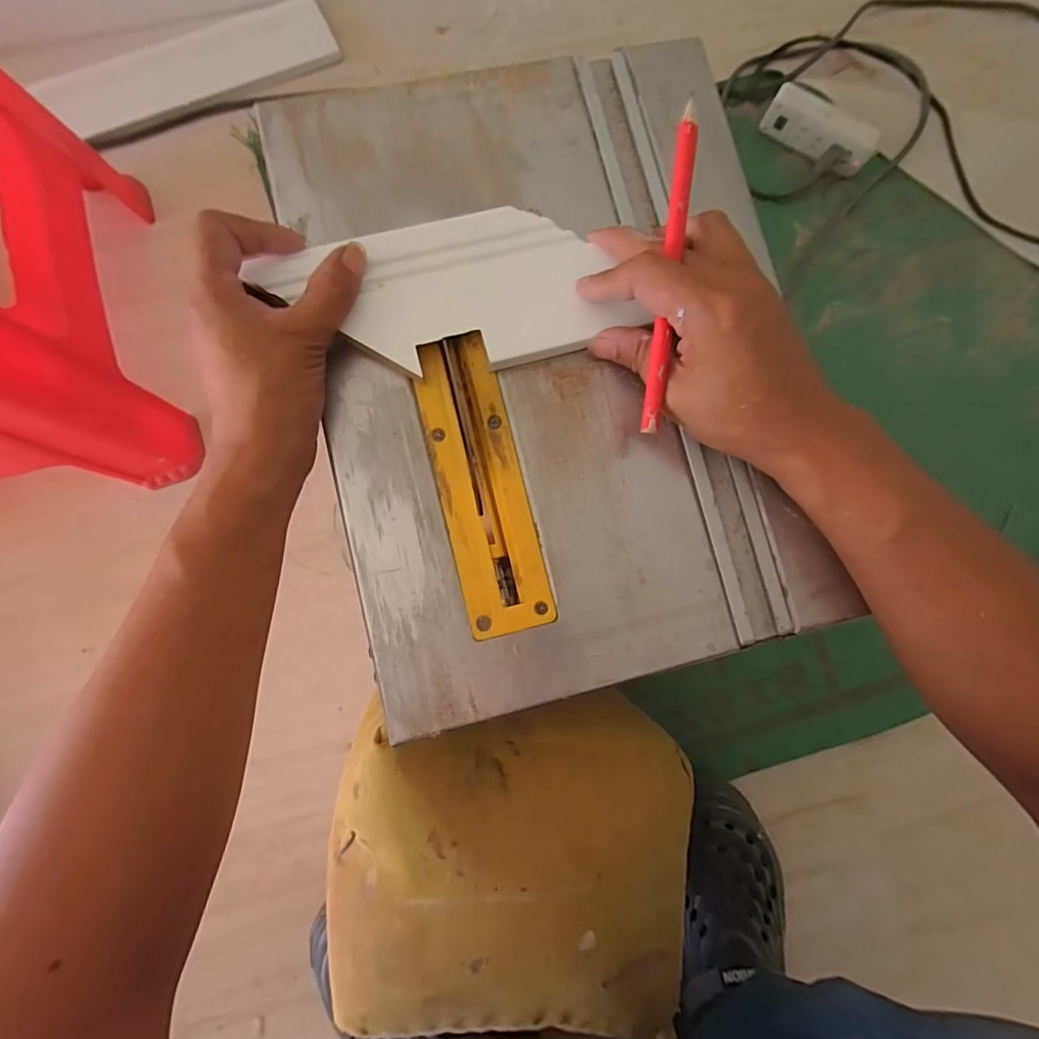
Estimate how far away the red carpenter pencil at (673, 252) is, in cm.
27.1
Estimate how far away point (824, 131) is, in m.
0.612
